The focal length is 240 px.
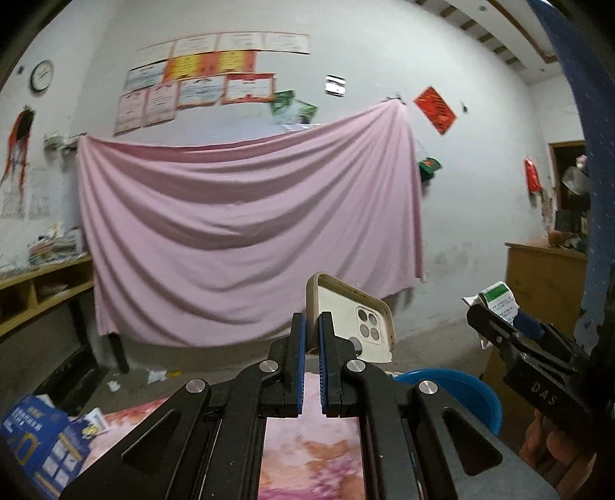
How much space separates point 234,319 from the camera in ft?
3.375

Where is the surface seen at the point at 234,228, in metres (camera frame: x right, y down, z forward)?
(-0.331, -0.139, 1.013)

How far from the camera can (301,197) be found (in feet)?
3.540

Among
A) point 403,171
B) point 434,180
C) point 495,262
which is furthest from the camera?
point 495,262

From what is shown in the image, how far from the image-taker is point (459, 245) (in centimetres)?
141.7

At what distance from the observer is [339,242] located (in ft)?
3.746

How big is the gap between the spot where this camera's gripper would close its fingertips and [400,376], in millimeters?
408

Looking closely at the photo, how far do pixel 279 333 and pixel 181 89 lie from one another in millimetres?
1390

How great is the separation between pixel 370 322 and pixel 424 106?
170.5cm

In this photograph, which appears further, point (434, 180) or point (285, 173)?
point (434, 180)

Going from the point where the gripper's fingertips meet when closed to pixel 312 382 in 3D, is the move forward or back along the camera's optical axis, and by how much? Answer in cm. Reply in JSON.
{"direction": "forward", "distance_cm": 26.0}

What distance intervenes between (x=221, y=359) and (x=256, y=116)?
1.280 metres

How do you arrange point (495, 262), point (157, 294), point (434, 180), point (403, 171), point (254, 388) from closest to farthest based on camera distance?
1. point (254, 388)
2. point (157, 294)
3. point (403, 171)
4. point (434, 180)
5. point (495, 262)

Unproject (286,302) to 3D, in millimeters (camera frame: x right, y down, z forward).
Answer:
(-103, 204, 1095)

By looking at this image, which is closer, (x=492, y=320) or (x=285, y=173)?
(x=492, y=320)

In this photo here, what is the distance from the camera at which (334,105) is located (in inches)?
43.14

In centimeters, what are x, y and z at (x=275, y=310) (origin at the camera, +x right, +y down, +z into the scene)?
(-15.7, 23.7, 108.2)

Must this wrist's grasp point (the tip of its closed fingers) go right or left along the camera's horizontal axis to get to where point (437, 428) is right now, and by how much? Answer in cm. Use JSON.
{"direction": "right", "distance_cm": 3.4}

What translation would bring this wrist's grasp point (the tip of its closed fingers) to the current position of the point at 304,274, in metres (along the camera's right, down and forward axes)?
(-0.018, 0.036, 0.986)

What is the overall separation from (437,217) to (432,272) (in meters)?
0.352

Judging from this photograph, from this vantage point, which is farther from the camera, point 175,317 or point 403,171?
point 403,171

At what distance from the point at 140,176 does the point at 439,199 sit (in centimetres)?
169.8

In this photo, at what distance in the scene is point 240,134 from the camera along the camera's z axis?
101.0 cm

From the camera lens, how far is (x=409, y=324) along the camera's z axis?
1.403 metres

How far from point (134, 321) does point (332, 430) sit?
1.061 metres

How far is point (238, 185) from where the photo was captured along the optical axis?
995 millimetres

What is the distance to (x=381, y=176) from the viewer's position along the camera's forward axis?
3.782 ft
